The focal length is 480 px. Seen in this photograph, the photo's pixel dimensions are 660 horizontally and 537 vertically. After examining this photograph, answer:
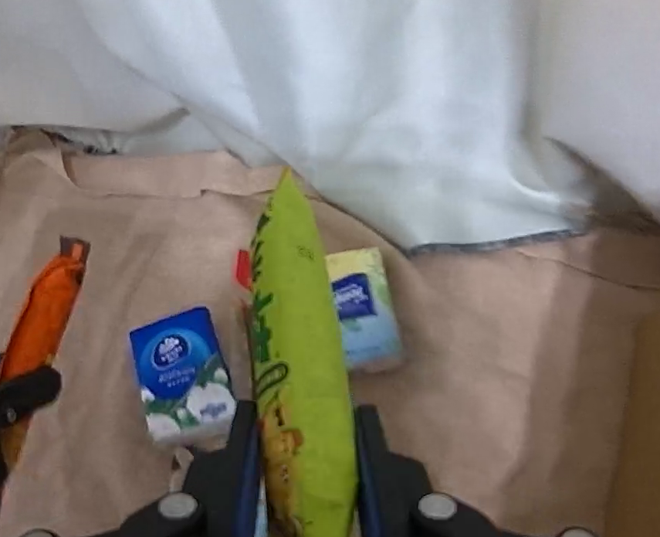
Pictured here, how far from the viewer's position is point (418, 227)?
11.85 inches

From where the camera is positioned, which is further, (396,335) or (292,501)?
(396,335)

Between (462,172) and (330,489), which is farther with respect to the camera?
(462,172)

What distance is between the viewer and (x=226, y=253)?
326 millimetres

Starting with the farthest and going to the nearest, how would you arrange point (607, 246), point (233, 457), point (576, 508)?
point (607, 246), point (576, 508), point (233, 457)

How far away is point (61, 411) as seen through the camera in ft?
0.89

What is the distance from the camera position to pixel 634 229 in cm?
28.6

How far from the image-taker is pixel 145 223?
1.148 feet

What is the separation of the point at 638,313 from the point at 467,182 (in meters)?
0.14

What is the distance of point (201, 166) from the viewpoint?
358 millimetres

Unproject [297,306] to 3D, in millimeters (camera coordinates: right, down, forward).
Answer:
(-8, 10, 122)

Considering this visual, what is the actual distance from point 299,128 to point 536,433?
222 mm

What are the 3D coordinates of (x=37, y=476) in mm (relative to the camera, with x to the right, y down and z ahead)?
(-192, 136, 249)

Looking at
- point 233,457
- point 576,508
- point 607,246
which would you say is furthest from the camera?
point 607,246

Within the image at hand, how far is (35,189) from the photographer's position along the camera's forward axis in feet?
1.26

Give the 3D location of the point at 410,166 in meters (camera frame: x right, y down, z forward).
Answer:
(0.048, -0.061, 0.278)

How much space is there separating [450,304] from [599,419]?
0.384 ft

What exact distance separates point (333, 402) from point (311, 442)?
11mm

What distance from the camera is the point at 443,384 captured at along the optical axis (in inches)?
10.24

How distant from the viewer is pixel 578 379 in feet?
0.82

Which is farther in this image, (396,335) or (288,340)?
(396,335)

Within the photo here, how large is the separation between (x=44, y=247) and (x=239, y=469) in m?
0.35

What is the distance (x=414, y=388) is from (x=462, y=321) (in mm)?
53
